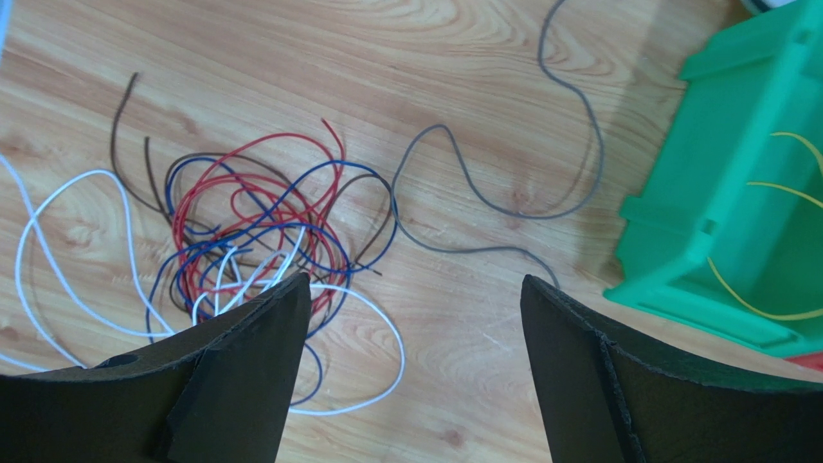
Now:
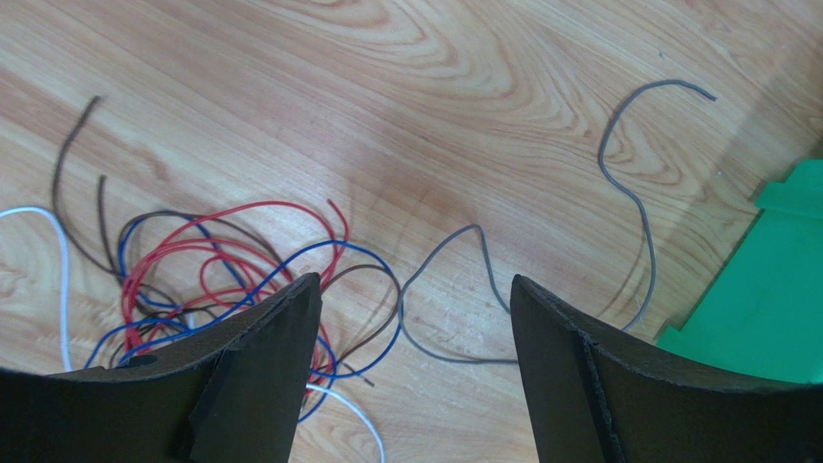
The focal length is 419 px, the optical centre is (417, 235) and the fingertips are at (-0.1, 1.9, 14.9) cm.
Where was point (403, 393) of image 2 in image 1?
[410, 289]
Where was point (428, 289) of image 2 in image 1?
[416, 193]
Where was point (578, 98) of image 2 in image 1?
[512, 14]
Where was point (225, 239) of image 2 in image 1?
[246, 173]
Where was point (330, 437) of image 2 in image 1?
[355, 336]
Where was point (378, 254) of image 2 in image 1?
[371, 168]
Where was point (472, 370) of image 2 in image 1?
[465, 259]
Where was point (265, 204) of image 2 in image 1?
[272, 137]
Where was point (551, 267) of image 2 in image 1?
[516, 160]
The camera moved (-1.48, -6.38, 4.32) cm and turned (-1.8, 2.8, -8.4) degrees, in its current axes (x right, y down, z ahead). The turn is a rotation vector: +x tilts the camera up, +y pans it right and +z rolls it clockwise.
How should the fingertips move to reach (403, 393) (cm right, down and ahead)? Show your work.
Same point in image 1: (410, 289)
Lens distortion: small
With the camera's turn undone = (410, 289) rotated by (1.8, -2.8, 8.4) degrees = (383, 273)
Shift in y = 273 - 393 = -120 px
Pixels from centre = 273 - 235 = 38 px
Depth = (focal length × move down - pixels from centre × move ahead) / shift = (419 × (-6.38) - 38 × 4.32) / (-120) = (-2673.22 - 164.16) / (-120) = -2837.38 / (-120) = 23.6 cm
Right of the camera = (x - centre x) × depth / focal length = (403 - 417) × 23.6 / 419 = -0.8 cm
Down from the camera = (y - centre y) × depth / focal length = (393 - 235) × 23.6 / 419 = 8.9 cm
From the fingertips = (right, down, depth) - fingertips = (-0.8, 8.9, 23.6) - (-0.1, 1.9, 14.9) = (-0.7, 7.0, 8.7) cm
Is that point where the fingertips would close? no
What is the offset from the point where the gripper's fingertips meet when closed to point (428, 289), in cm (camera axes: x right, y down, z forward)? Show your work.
Same point in image 1: (416, 193)
Lens distortion: small
With the camera's turn undone = (416, 193) rotated by (1.8, -2.8, 8.4) degrees = (403, 178)
Shift in y = 178 - 289 = -111 px
Pixels from centre = 178 - 235 = -57 px
Depth = (focal length × move down - pixels from centre × move ahead) / shift = (419 × (-6.38) - (-57) × 4.32) / (-111) = (-2673.22 - (-246.24)) / (-111) = -2426.98 / (-111) = 21.9 cm
Right of the camera = (x - centre x) × depth / focal length = (428 - 417) × 21.9 / 419 = 0.6 cm
Down from the camera = (y - centre y) × depth / focal length = (289 - 235) × 21.9 / 419 = 2.8 cm
From the fingertips = (right, down, depth) - fingertips = (0.6, 2.8, 21.9) - (-0.1, 1.9, 14.9) = (0.7, 0.9, 7.0) cm
Is that point where the fingertips would close? no
